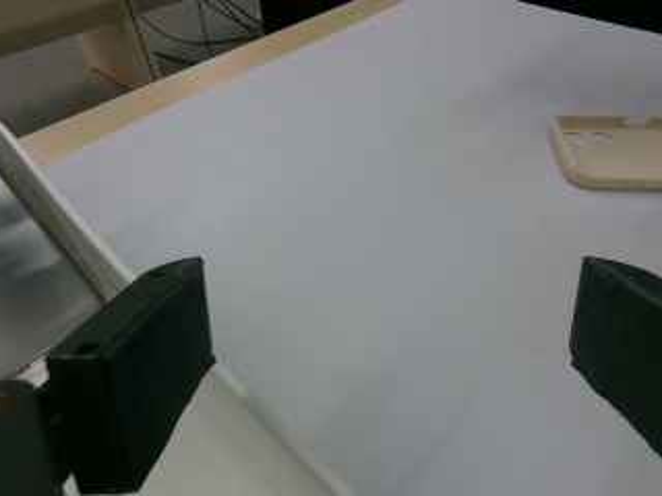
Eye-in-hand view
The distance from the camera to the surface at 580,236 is 27.4 cm.
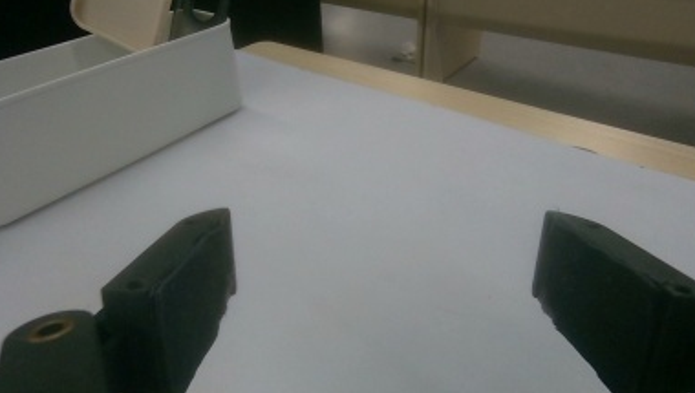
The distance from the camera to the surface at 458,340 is 22.1 cm.
